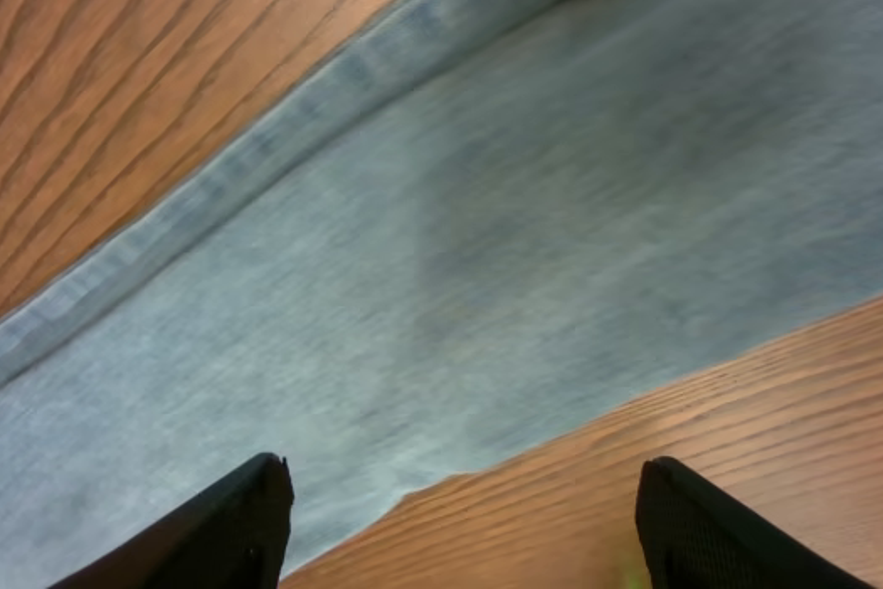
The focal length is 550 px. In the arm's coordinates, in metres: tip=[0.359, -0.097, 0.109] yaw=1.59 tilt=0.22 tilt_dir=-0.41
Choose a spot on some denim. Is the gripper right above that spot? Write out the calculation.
Denim: pixel (586, 182)
Where the gripper would land: (496, 188)
Error right in the picture ≈ 0.029 m
Error up in the picture ≈ 0.004 m
Picture right, in the arm's axes = (cos(yaw), sin(yaw)) = (cos(1.59), sin(1.59)) = (-0.019, 1.000)
Picture up, in the arm's axes = (-sin(yaw), cos(yaw)) = (-1.000, -0.019)
Move = error right · picture right + error up · picture up = 0.029 · (-0.019, 1.000) + 0.004 · (-1.000, -0.019) = (-0.005, 0.029) m
Goal = tip + move = (0.359, -0.097) + (-0.005, 0.029) = (0.354, -0.068) m
Distance to move = √((-0.005)² + 0.029²) = 0.029 m
Lined up (within 0.02 m)? 0.029 ≥ 0.02, so no
